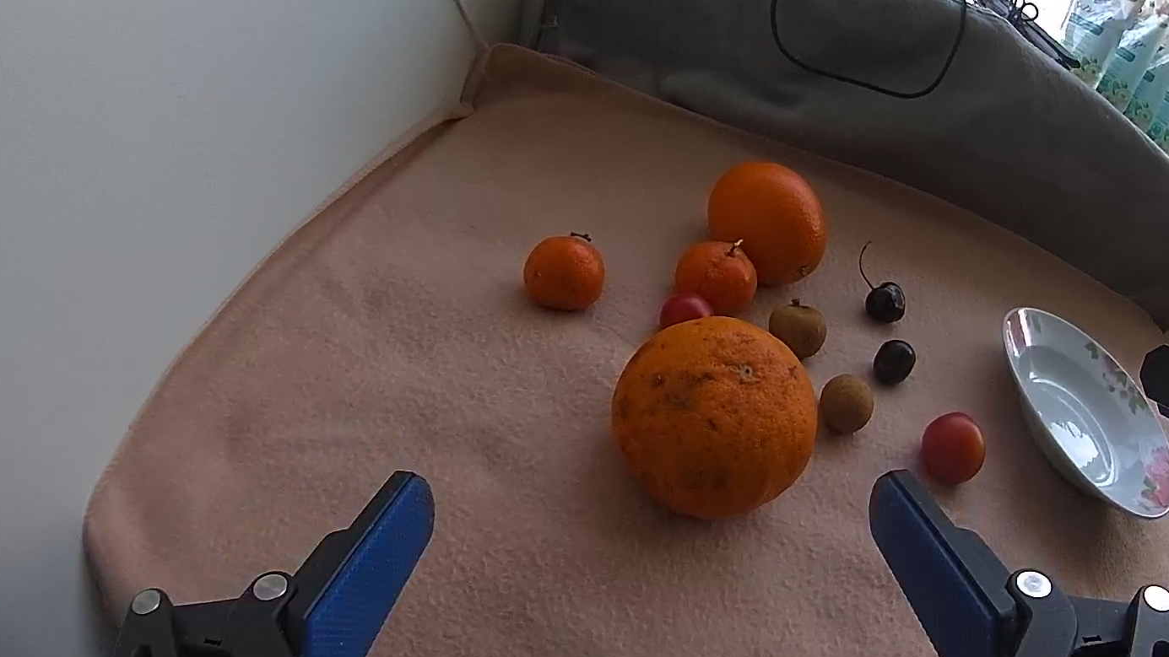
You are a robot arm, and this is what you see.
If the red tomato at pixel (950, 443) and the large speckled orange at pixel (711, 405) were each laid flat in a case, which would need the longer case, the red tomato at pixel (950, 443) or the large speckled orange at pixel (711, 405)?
The large speckled orange

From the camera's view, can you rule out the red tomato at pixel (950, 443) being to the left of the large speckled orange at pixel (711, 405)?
Yes

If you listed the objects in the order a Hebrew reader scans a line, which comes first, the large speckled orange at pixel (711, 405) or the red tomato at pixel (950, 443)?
The red tomato

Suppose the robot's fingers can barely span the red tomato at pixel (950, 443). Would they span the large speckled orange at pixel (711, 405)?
No

